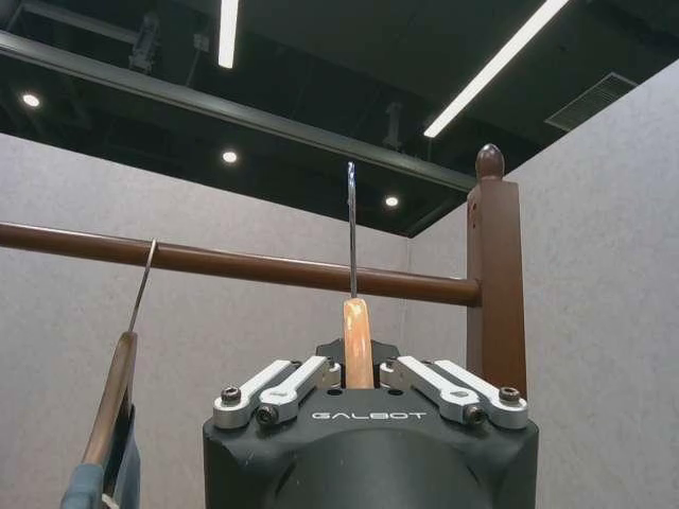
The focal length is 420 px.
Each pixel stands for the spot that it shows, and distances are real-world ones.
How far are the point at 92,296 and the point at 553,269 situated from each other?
170.7 centimetres

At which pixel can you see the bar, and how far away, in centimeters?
(265, 270), 35.9 centimeters

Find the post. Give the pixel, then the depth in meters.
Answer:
(493, 276), 0.363 meters

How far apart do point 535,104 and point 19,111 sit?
5.100 metres

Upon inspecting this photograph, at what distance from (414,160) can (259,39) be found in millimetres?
1814

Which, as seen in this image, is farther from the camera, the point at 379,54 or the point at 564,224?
the point at 379,54

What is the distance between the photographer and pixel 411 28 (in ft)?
9.432

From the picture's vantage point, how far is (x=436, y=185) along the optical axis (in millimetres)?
5380

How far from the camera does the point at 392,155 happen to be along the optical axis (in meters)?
4.046

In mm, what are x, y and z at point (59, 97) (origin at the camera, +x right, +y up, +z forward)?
(-3037, 1780, 4546)

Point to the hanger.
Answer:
[359,339]

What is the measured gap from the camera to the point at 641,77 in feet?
9.772

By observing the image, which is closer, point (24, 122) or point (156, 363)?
point (156, 363)

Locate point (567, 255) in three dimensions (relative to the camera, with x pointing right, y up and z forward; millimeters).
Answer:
(683, 9, 1221)

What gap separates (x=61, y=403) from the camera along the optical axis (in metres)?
1.547

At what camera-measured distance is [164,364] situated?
169.6 centimetres

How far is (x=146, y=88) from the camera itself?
11.109 ft

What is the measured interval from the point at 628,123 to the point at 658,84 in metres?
0.106

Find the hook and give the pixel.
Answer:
(351, 224)

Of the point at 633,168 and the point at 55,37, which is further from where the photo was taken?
the point at 55,37

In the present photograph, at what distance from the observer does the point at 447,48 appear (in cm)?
299.2
